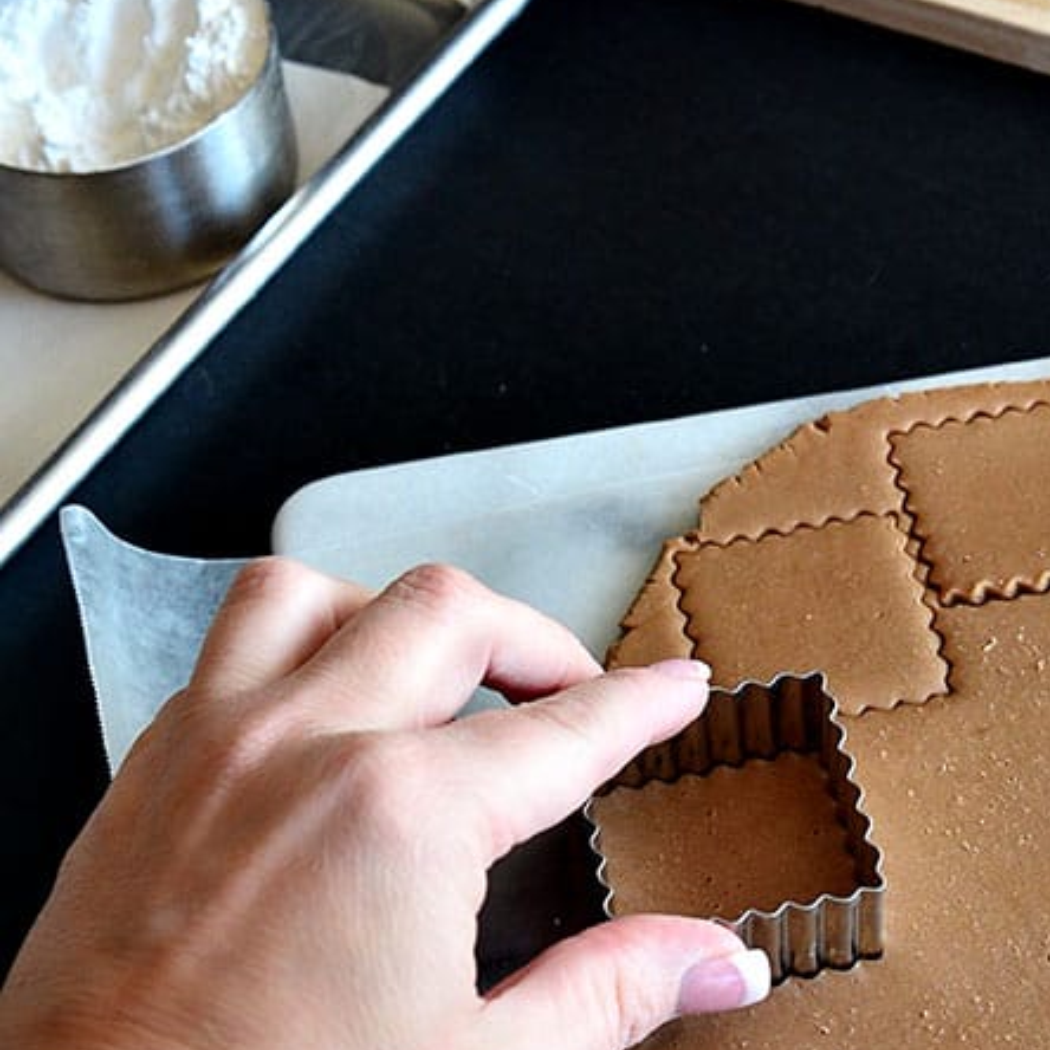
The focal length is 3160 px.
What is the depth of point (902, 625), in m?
0.608
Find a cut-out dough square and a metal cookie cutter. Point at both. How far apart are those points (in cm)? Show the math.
Cut-out dough square: at (817, 611), depth ≈ 61.1 cm
Metal cookie cutter: at (774, 736), depth ≈ 58.9 cm
Difference in the image plane ≈ 2.5 cm
Depth difference = 61.1 - 58.9 = 2.2 cm
Distance = sqrt(difference in the image plane^2 + depth difference^2) = sqrt(2.5^2 + 2.2^2) = 3.3 cm
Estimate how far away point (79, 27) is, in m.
0.704
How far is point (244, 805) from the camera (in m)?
0.500
